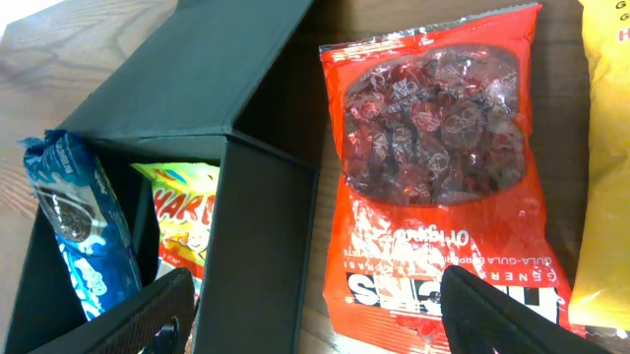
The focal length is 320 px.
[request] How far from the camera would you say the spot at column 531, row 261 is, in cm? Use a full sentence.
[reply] The distance between the lens and the spot at column 531, row 261 is 12.5 centimetres.
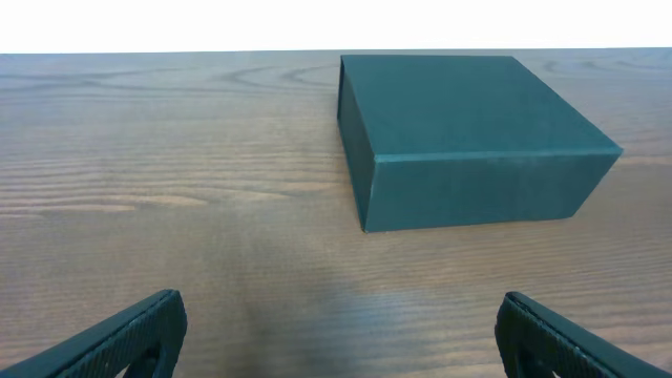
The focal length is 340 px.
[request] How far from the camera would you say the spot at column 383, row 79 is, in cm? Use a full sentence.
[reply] The distance between the lens and the spot at column 383, row 79 is 32.6 centimetres.
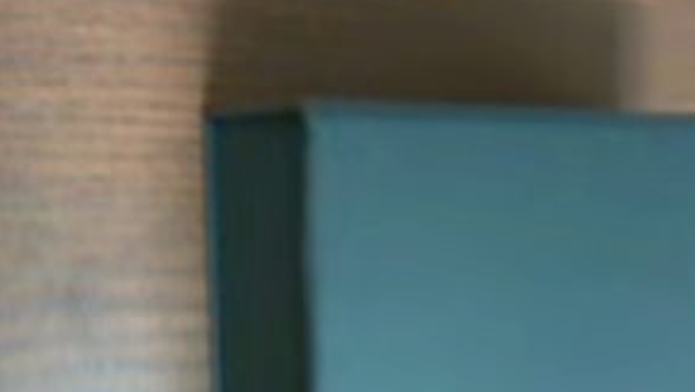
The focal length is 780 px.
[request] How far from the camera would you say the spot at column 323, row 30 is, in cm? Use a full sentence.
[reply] The distance between the lens and the spot at column 323, row 30 is 29.8 centimetres.
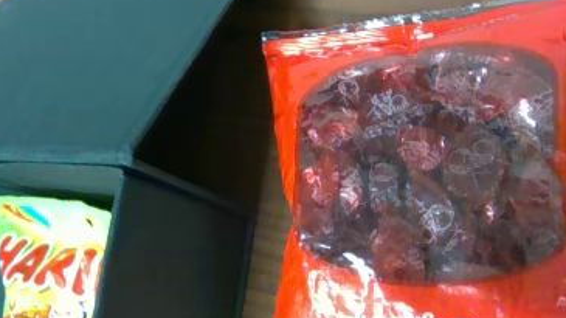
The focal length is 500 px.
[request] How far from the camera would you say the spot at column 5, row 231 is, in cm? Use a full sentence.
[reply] The distance between the lens and the spot at column 5, row 231 is 24.5 centimetres.
